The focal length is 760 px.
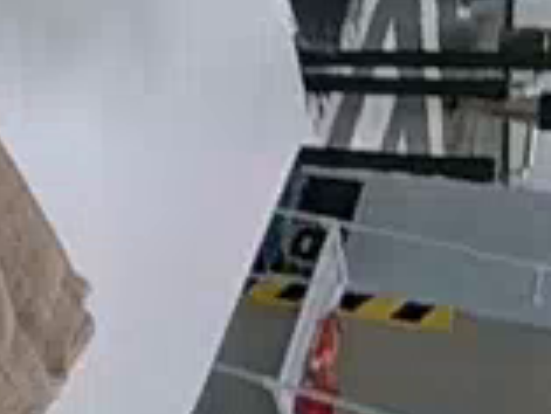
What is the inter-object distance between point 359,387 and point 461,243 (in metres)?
0.64

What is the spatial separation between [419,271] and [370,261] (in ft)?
0.54

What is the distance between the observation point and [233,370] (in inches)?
94.85

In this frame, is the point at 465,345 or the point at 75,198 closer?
the point at 75,198

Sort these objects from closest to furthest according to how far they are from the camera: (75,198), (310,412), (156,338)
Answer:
(75,198) < (156,338) < (310,412)

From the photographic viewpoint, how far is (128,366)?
50.4 centimetres

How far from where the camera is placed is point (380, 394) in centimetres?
232.6

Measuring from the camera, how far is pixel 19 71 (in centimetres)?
36.5

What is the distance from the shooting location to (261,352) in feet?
8.12

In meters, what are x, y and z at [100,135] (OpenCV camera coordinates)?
(-0.105, -0.043, 0.442)

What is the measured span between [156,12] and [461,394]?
200.5 cm

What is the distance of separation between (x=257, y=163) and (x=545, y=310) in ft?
6.08

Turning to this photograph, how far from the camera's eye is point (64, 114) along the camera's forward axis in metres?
0.41

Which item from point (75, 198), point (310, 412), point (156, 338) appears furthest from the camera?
point (310, 412)

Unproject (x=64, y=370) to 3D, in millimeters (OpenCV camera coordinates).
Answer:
(-119, 92, 423)

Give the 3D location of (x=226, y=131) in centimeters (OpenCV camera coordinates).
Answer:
(-4.1, -6.1, 60.7)

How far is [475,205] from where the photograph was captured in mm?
2803

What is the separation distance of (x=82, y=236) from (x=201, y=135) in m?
0.16

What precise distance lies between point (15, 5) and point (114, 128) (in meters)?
0.11

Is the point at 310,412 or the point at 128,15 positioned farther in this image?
the point at 310,412

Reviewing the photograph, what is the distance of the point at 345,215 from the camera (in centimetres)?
287.7

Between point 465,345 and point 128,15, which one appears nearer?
point 128,15

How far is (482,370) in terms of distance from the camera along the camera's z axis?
233.4 cm
